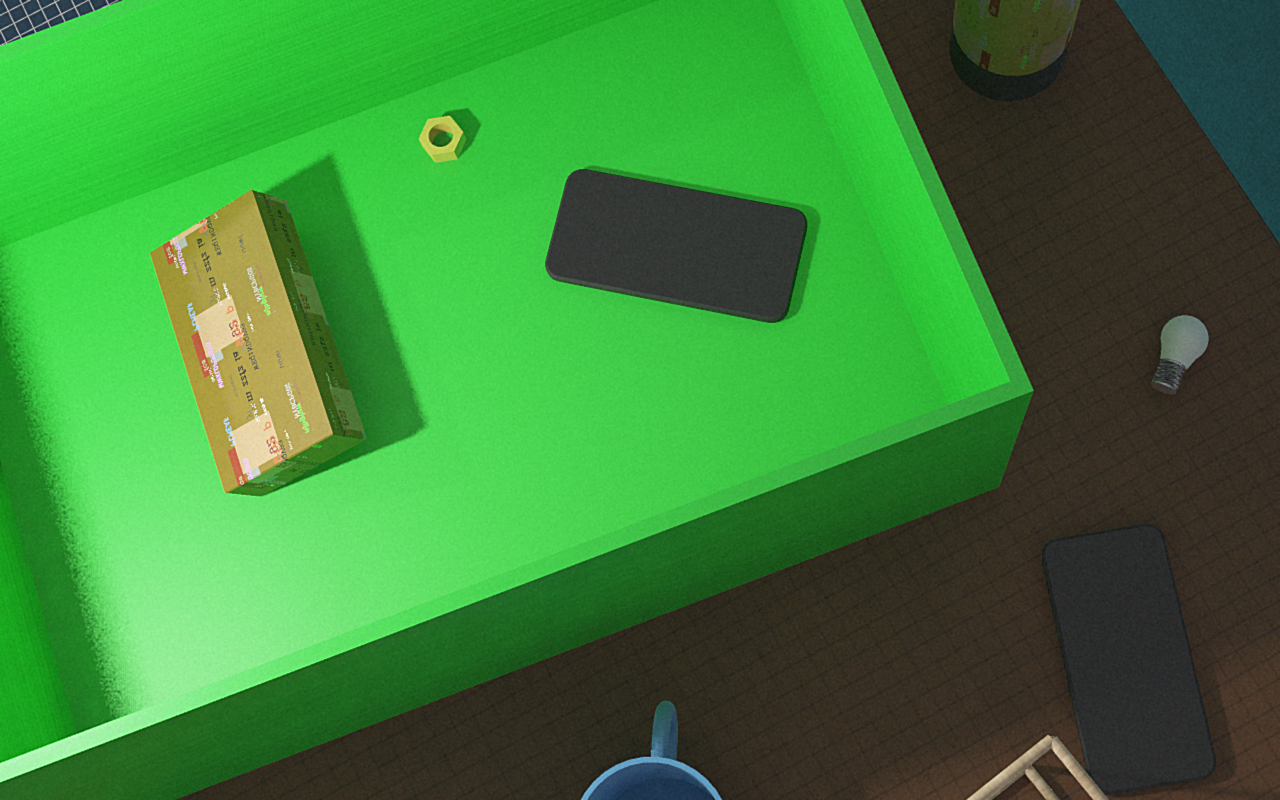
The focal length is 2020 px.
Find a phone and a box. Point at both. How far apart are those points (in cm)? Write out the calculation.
Phone: at (1127, 659), depth ≈ 121.2 cm
Box: at (256, 345), depth ≈ 126.2 cm
Gap in the image plane ≈ 56.3 cm
Depth gap = 126.2 - 121.2 = 5.0 cm
Distance = √(gap in the image plane² + depth gap²) = √(56.3² + 5.0²) = 56.5 cm
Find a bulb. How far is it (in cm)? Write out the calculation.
Pixel: (1179, 351)
Edges: (1173, 393), (1189, 316)
Span in pixels = √((1189 - 1173)² + (393 - 316)²) = 79 px
Real span ≈ 4.8 cm
Depth = focal length × real span / span in pixels = 2020 × 4.8 / 79 = 122.7 cm
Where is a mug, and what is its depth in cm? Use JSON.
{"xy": [654, 770], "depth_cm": 117.3}
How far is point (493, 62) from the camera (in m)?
1.360
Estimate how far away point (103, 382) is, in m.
1.323
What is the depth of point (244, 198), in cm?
127.8
